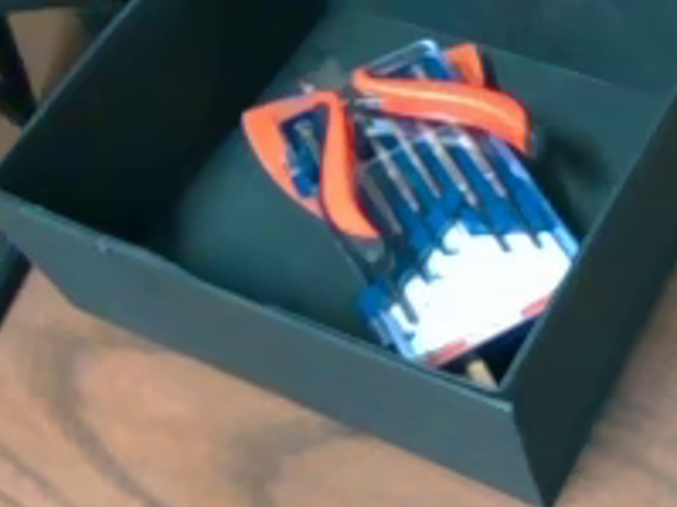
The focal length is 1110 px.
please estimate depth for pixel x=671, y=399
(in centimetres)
It's about 36.4 centimetres away.

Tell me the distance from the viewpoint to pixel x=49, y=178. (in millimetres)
About 408 millimetres from the camera.

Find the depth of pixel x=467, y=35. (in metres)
It's roughly 0.477 metres from the lens.

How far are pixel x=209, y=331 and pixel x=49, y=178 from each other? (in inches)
That's roughly 3.1 inches.

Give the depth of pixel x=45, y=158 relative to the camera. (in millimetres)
About 404 millimetres from the camera.

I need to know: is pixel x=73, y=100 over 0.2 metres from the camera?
yes

